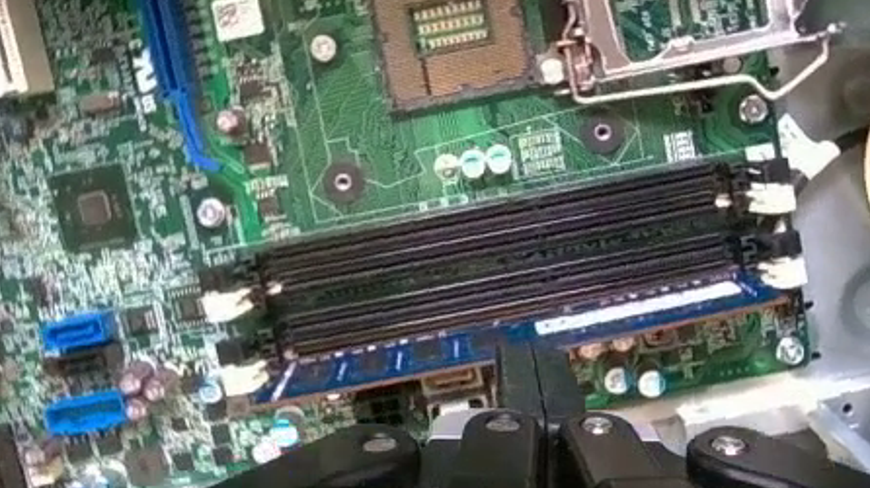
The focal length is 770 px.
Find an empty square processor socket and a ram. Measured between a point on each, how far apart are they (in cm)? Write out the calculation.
Empty square processor socket: pixel (441, 26), depth: about 21.4 cm
Ram: pixel (642, 319), depth: about 19.3 cm
Gap in the image plane: about 9.2 cm
Depth gap = 21.4 - 19.3 = 2.1 cm
Straight-line distance = sqrt(gap in the image plane^2 + depth gap^2) = sqrt(9.2^2 + 2.1^2) = 9.4 cm
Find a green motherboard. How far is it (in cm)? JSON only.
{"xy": [301, 110], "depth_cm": 21.7}
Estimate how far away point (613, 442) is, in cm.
11.5
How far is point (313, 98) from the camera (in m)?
0.216
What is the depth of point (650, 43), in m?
0.215
